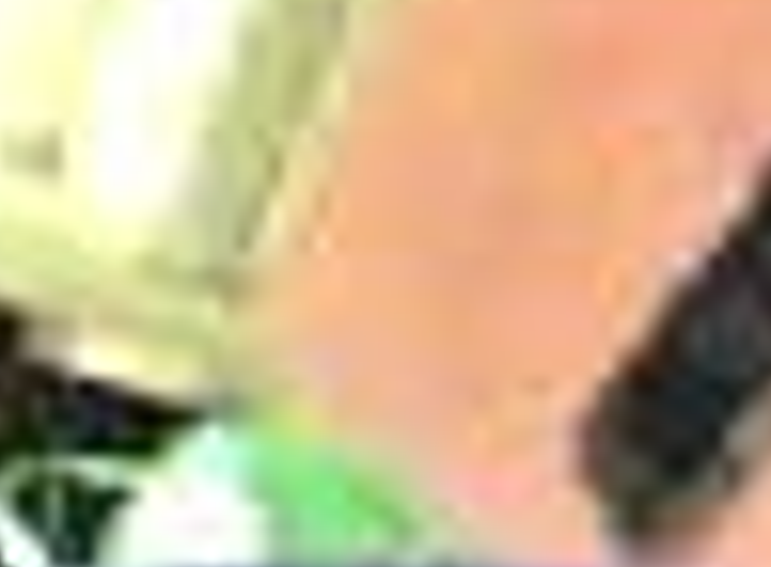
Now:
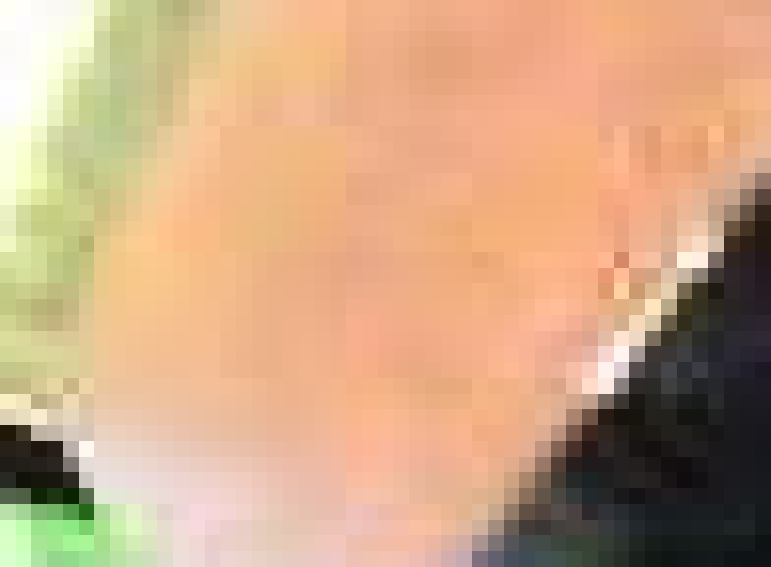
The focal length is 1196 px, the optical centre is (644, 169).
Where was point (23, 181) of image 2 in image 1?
[175, 176]
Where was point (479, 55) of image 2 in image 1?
[568, 69]
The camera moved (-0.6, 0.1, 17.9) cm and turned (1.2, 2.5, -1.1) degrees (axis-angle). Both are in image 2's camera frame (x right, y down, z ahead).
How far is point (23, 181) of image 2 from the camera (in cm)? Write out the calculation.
Match in image 1: (175, 176)
Lens distortion: too large to triangulate
Estimated depth: about 82.9 cm
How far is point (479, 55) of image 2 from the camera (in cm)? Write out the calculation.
Match in image 1: (568, 69)
Lens distortion: small
With the camera's turn undone = (568, 69) rotated by (-1.2, -2.5, 1.1) degrees = (517, 92)
Parallax in x = 517 - 479 = 38 px
Pixels from centre = 517 - 644 = -127 px
Depth = (focal length * move right - pixels from centre * move ahead) / parallax = (1196 * (-0.6) - (-127) * 17.9) / 38 = (-717.6 - (-2273.3)) / 38 = 1555.7 / 38 = 40.9 cm
